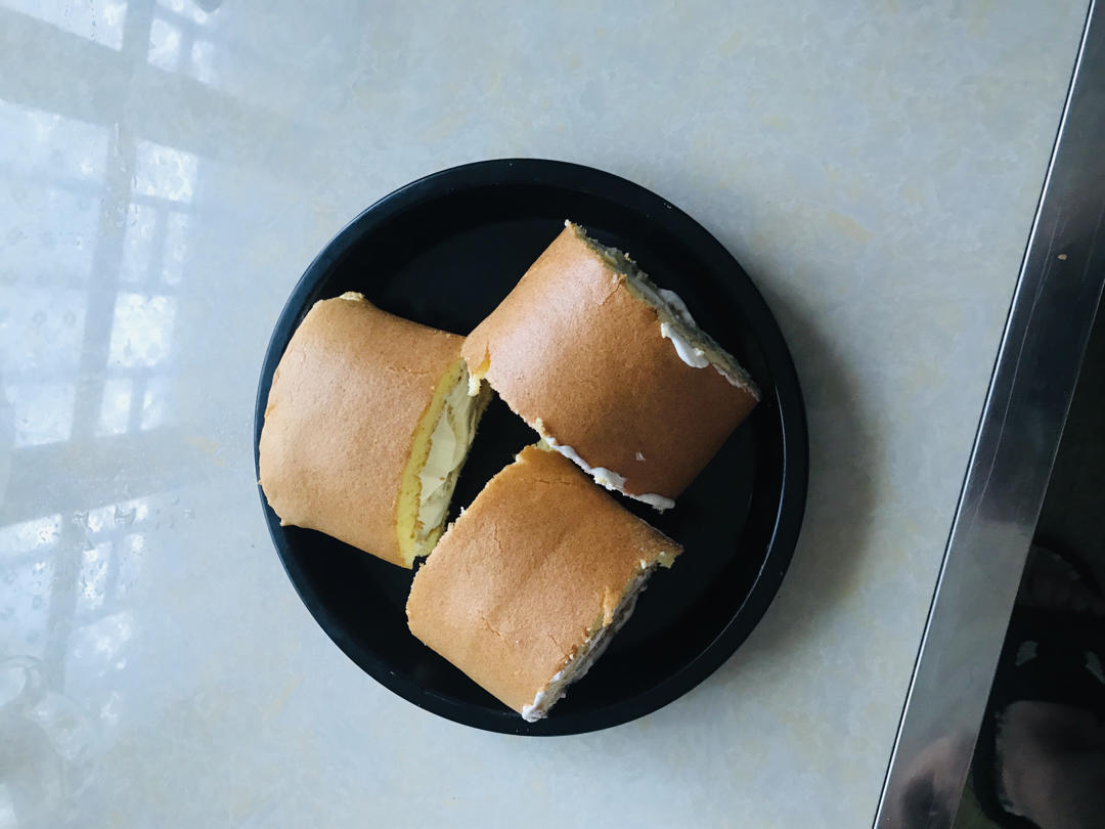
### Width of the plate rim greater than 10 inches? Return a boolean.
False

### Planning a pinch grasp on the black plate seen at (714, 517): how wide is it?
Approx. 8.2 inches.

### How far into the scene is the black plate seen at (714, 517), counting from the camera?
Approx. 18.3 inches.

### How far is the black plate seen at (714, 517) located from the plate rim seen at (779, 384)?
Approx. 2.2 inches.

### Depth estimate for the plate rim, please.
Approx. 17.5 inches.

